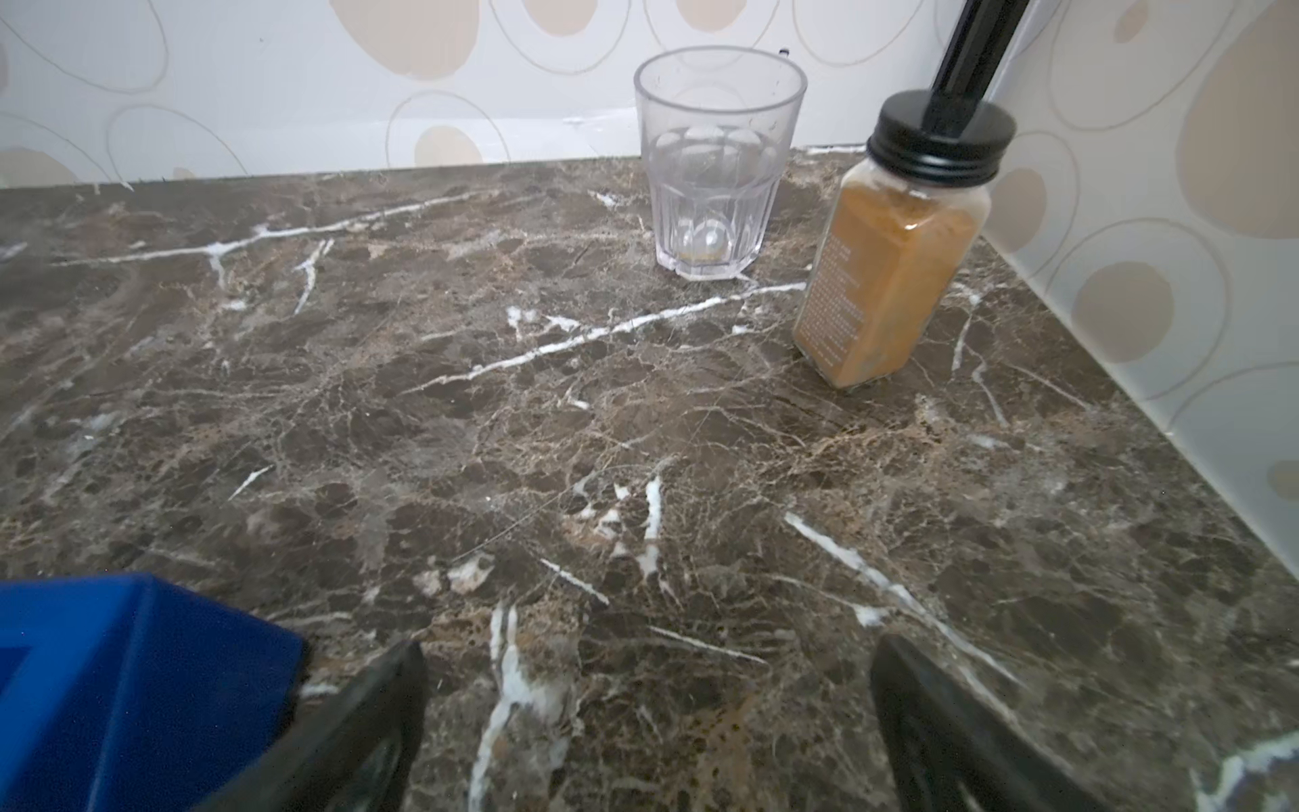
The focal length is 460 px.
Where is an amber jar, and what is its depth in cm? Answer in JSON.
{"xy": [913, 204], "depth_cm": 15.6}
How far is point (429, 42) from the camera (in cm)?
34.4
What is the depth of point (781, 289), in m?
0.27
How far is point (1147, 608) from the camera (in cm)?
16.0
